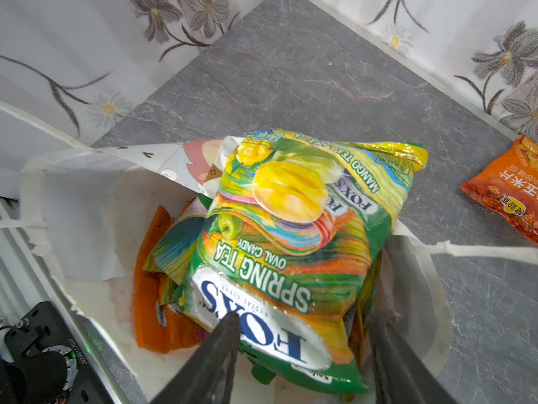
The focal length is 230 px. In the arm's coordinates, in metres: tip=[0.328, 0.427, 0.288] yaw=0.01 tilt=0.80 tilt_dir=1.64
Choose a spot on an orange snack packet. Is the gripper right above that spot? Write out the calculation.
Orange snack packet: pixel (532, 190)
Going straight down, the gripper lands at: (302, 316)
Offset right in the picture ≈ 0.338 m
Offset up in the picture ≈ 0.134 m
Picture right, in the arm's axes = (cos(yaw), sin(yaw)) = (cos(0.01), sin(0.01)) = (1.000, 0.010)
Picture up, in the arm's axes = (-sin(yaw), cos(yaw)) = (-0.010, 1.000)
Move = offset right * picture right + offset up * picture up = 0.338 * (1.000, 0.010) + 0.134 * (-0.010, 1.000) = (0.337, 0.137) m
Goal = tip + move = (0.328, 0.427) + (0.337, 0.137) = (0.665, 0.564) m
Distance to move = sqrt(0.337^2 + 0.137^2) = 0.364 m
Lined up (within 0.02 m)? 0.364 >= 0.02, so no
